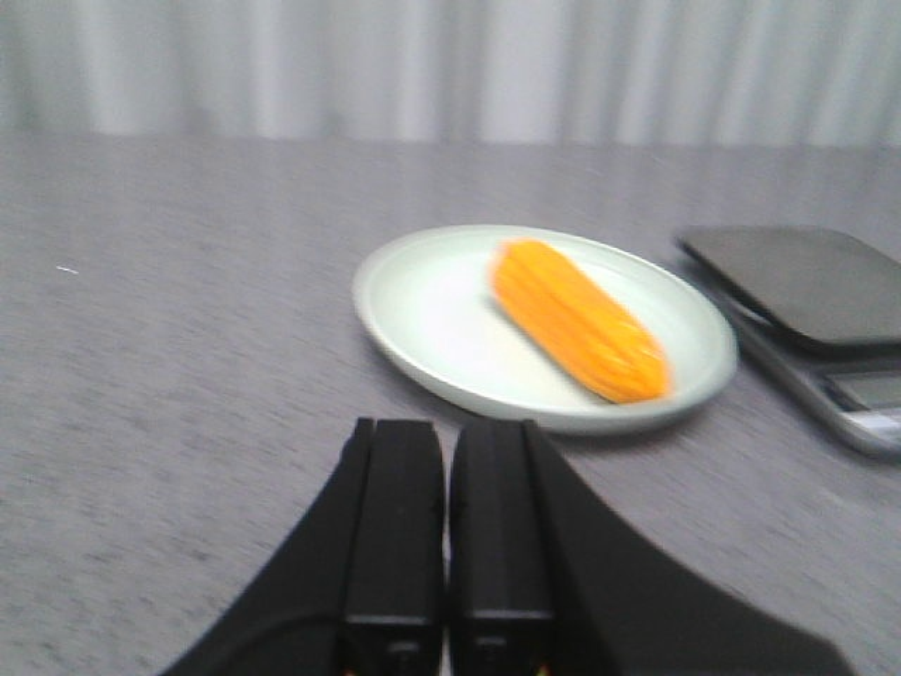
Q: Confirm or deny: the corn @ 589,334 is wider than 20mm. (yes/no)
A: yes
